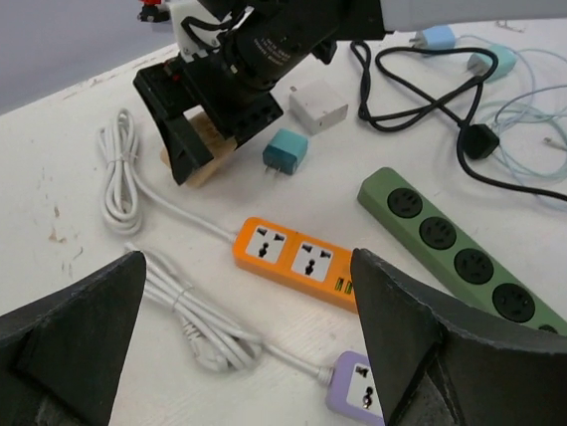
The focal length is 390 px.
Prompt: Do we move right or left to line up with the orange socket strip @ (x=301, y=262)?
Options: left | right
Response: right

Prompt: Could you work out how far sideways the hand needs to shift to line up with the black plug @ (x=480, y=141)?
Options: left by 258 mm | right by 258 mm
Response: right by 258 mm

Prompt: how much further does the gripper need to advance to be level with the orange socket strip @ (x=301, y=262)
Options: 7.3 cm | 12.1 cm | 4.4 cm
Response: 12.1 cm

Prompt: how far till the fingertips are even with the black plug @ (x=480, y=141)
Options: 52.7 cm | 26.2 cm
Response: 26.2 cm

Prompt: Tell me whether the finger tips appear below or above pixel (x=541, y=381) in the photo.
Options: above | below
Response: above

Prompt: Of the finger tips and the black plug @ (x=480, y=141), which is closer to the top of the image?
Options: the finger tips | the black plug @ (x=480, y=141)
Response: the black plug @ (x=480, y=141)

